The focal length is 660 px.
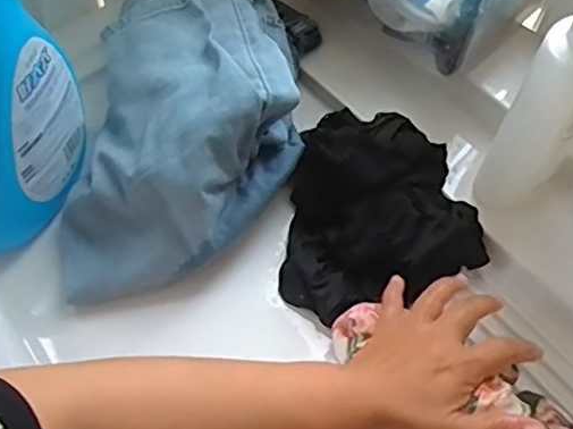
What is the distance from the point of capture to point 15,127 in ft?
1.613

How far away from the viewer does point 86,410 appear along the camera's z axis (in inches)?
13.05

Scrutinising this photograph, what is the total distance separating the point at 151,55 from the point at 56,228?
18.2 cm

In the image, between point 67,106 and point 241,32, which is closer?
point 67,106

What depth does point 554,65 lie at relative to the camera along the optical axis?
0.484m

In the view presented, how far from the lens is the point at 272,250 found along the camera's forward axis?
596 mm

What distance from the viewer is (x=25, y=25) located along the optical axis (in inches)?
18.58

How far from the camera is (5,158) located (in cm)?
50.2

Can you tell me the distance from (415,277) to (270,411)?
205 mm

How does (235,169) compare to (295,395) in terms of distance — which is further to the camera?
(235,169)

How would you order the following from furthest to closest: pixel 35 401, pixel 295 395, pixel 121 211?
1. pixel 121 211
2. pixel 295 395
3. pixel 35 401

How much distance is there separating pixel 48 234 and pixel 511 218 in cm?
41.4

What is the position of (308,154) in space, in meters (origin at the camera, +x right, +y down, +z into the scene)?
(0.018, -0.053, 0.579)

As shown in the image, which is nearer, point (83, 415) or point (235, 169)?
point (83, 415)

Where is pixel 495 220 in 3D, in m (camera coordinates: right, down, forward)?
(0.182, 0.005, 0.594)

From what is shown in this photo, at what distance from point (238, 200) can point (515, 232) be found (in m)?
0.241

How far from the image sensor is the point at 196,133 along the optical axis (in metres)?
0.505

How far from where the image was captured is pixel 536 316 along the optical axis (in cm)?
56.6

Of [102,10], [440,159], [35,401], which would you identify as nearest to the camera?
[35,401]

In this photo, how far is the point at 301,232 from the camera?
59.4 centimetres

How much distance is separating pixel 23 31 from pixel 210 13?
0.704ft

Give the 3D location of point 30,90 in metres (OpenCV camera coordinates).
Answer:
(-0.199, -0.097, 0.493)

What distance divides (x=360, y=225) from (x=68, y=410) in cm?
29.8
